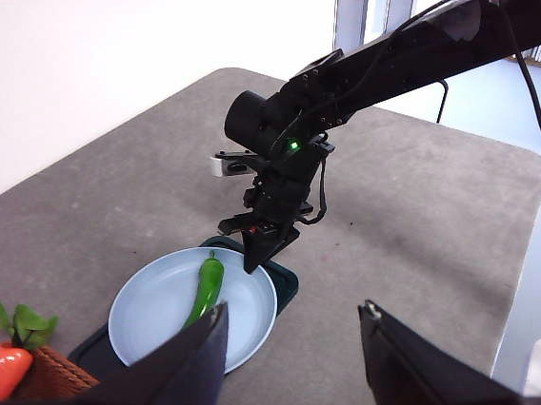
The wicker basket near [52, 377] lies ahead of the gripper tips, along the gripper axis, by 10.0 inches.
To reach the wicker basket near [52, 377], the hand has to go left.
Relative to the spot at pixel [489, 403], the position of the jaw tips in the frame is higher.
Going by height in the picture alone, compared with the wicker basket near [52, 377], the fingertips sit higher.
